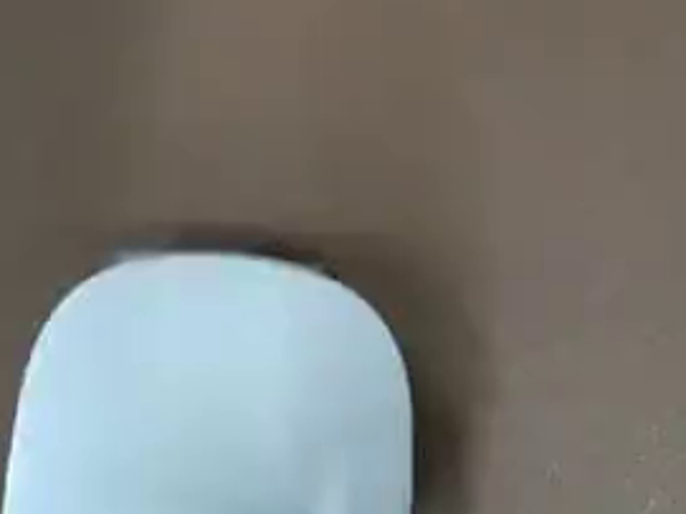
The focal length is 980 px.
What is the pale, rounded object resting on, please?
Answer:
A plain brown surface
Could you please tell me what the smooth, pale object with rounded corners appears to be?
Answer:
It appears to be a white computer mouse.
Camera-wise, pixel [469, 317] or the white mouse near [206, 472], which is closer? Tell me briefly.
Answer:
Looks like the white mouse near [206, 472].
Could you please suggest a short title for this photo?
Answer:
White mouse on a brown surface
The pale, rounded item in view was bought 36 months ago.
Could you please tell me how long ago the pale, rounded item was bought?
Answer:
36 months ago
